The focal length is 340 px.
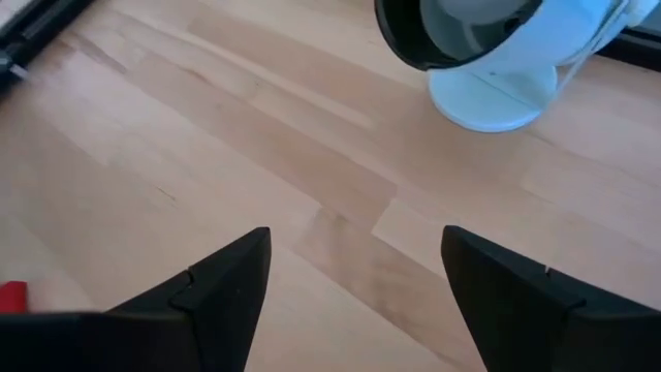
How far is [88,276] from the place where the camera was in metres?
0.31

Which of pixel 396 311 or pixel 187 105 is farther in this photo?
pixel 187 105

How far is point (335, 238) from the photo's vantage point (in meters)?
0.28

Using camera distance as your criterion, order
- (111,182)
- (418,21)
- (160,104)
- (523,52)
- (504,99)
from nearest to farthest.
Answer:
(523,52) < (418,21) < (504,99) < (111,182) < (160,104)

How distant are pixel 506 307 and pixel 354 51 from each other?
0.32 meters

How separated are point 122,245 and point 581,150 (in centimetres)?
40.9

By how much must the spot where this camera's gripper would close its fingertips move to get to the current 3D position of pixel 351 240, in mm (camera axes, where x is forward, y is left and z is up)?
(164, -7, -26)

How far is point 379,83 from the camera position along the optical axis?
32.8cm

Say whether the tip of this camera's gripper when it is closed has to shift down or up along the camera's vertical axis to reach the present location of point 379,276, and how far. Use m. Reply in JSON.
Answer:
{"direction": "down", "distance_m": 0.052}

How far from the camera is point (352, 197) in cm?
28.8

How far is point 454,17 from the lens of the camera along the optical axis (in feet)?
0.68

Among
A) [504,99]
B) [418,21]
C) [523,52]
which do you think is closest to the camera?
[523,52]

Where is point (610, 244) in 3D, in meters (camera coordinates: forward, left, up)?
(0.233, -0.197, -0.042)

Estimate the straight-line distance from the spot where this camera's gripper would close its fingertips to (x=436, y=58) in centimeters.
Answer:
13.9

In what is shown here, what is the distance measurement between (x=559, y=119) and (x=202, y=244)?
0.32 meters

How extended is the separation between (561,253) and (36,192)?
0.51 meters

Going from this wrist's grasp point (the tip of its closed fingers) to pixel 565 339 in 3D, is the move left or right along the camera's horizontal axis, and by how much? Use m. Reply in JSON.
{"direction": "right", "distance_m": 0.031}

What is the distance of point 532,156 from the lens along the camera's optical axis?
269 mm

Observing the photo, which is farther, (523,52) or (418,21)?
(418,21)

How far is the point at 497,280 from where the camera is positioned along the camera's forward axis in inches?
3.05

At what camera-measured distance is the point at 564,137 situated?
0.27 metres

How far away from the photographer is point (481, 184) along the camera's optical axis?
0.882 feet

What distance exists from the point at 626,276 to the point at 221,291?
274 millimetres

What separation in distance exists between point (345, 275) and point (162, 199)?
0.20 meters

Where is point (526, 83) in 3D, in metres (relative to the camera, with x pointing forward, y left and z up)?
(0.280, -0.165, 0.085)

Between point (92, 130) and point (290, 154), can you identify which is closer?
point (290, 154)

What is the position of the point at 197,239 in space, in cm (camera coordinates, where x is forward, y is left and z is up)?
(30.2, 11.9, -4.9)
